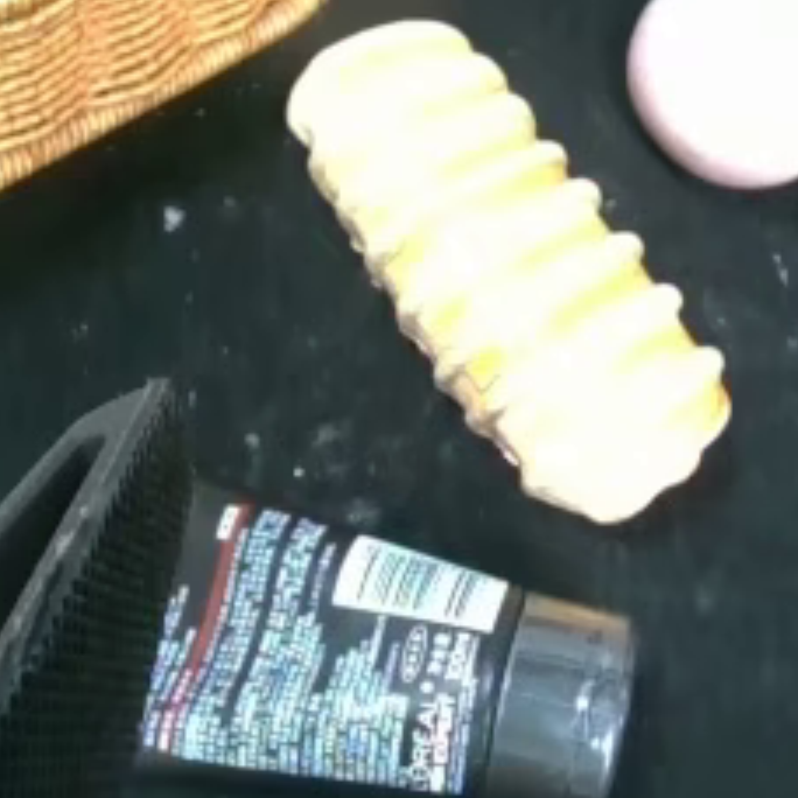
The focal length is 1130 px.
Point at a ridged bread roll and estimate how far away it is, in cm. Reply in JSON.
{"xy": [540, 316], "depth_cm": 27.6}
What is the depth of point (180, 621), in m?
0.251
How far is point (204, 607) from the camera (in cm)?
25.2
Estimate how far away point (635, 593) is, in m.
0.295
